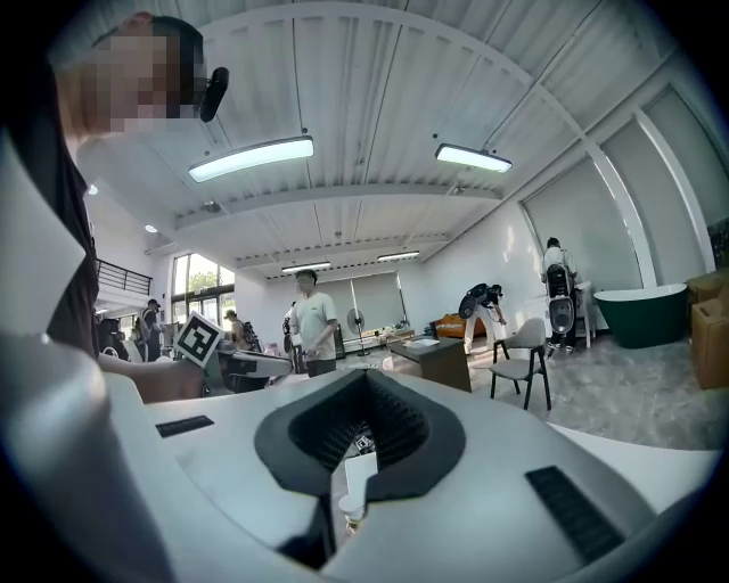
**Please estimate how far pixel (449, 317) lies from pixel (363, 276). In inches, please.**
112.5 in.

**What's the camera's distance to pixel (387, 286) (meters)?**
5.435 m.

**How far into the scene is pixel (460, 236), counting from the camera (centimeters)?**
418.8 cm.

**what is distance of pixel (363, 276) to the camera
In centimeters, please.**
541.4 cm.

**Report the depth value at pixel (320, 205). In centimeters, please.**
254.1 cm.

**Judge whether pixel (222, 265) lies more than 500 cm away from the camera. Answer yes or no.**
No.

